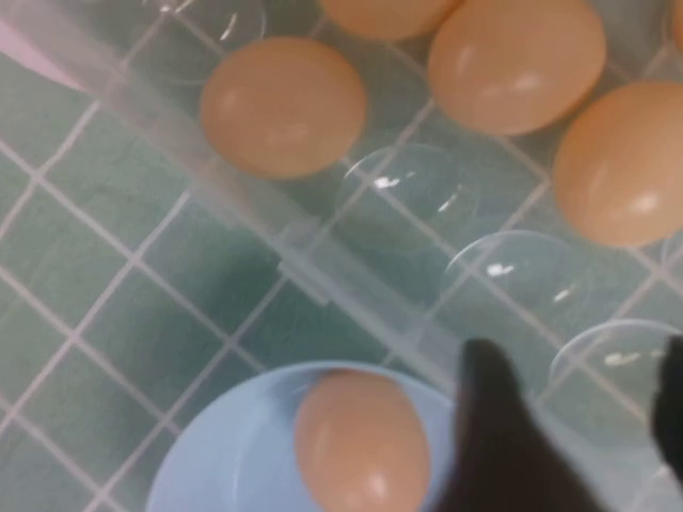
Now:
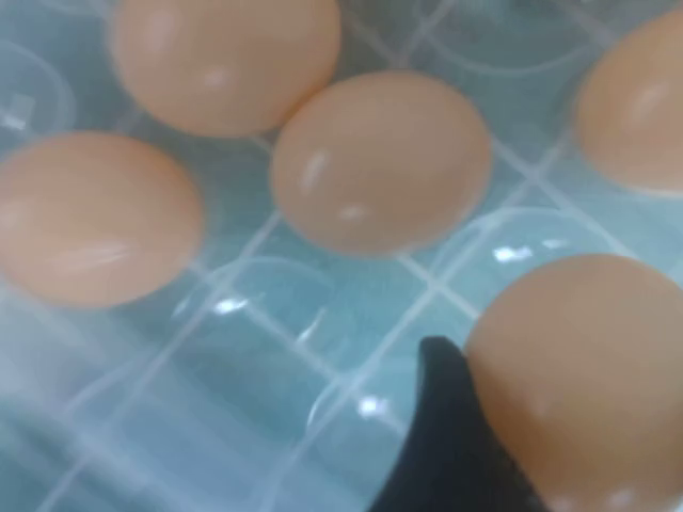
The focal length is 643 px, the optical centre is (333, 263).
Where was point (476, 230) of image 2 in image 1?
hidden
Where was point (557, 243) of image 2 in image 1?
hidden
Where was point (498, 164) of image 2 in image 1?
[606, 73]
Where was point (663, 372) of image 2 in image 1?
out of view
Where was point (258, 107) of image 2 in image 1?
[419, 16]
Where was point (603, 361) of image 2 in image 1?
out of view
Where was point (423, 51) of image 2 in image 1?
out of view
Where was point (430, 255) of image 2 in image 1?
[544, 150]
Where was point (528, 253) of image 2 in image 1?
hidden
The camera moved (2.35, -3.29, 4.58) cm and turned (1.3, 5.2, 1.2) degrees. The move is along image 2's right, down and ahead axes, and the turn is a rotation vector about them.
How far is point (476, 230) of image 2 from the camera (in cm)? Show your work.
In image 1: hidden, so can't triangulate
Depth by eye ≈ 18.3 cm
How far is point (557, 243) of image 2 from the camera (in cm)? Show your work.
In image 1: hidden, so can't triangulate
Depth by eye ≈ 18.2 cm
